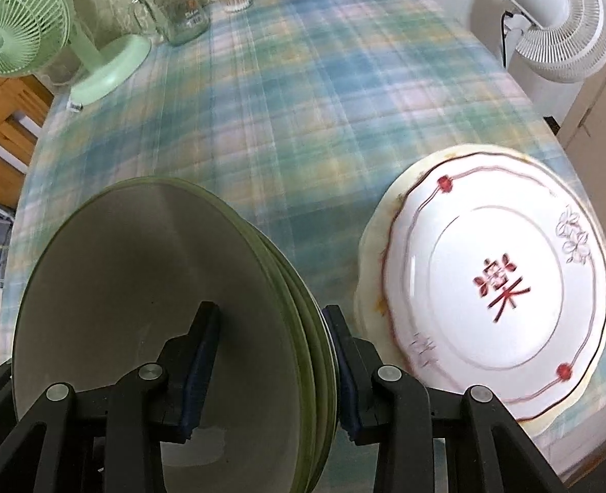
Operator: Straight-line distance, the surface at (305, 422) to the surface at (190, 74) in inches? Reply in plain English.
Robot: Somewhere around 16.6 inches.
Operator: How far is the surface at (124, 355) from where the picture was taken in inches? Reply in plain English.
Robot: About 4.7 inches from the camera.
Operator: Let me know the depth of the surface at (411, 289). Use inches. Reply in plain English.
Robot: Somewhere near 7.0 inches.
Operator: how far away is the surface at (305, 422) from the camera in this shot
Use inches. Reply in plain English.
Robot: 2.6 inches, roughly.
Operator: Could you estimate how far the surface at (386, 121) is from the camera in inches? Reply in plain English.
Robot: I'd say 10.9 inches.
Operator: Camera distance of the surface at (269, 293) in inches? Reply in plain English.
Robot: Somewhere near 3.2 inches.
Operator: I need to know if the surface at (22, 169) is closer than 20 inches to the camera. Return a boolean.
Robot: false
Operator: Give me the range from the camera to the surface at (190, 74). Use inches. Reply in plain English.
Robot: Roughly 14.0 inches.
